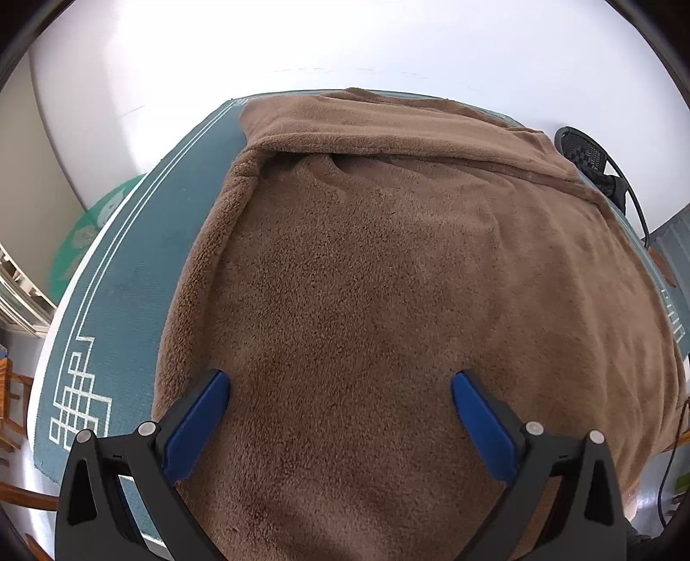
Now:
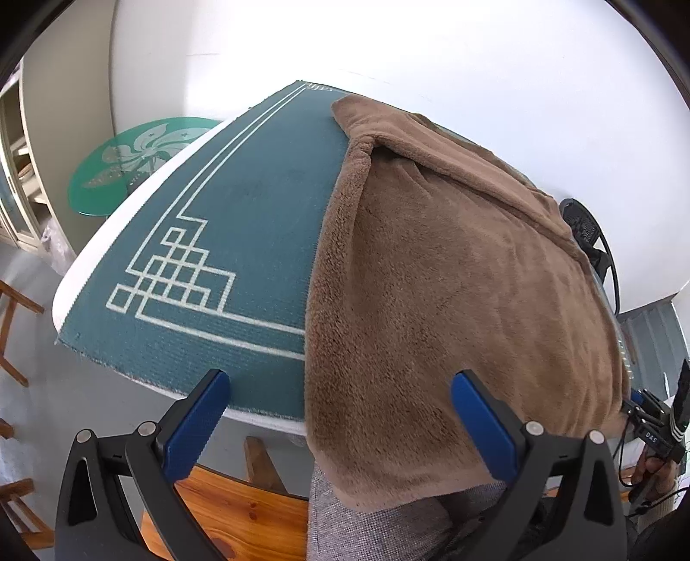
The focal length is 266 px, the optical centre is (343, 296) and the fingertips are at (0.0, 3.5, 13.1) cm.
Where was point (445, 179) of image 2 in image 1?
[380, 159]
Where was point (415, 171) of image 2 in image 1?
[327, 167]
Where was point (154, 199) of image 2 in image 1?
[65, 320]
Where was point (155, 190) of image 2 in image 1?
[66, 308]
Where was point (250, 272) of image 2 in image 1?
[121, 394]
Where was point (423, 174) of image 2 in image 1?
[341, 165]
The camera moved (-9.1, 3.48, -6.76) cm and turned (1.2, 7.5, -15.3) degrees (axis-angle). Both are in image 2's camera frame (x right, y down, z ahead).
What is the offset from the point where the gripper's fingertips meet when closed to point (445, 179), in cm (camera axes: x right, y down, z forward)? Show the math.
Same point in image 1: (380, 159)
Lens distortion: too large to triangulate
Depth ≈ 28.6 cm
Right of the camera ≈ 12.4 cm
Down from the camera ≈ -14.3 cm
From the fingertips = (right, down, depth) - fingertips = (12.4, -14.3, 28.6) - (0.0, 3.5, 13.1) = (12.4, -17.8, 15.5) cm
Between the fingers? no
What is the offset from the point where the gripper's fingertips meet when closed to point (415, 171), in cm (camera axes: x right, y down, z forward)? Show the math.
Same point in image 1: (327, 167)
Lens distortion: too large to triangulate
Depth ≈ 26.4 cm
Right of the camera ≈ 8.0 cm
Down from the camera ≈ -13.8 cm
From the fingertips = (right, down, depth) - fingertips = (8.0, -13.8, 26.4) - (0.0, 3.5, 13.1) = (8.0, -17.3, 13.3) cm
Between the fingers? no
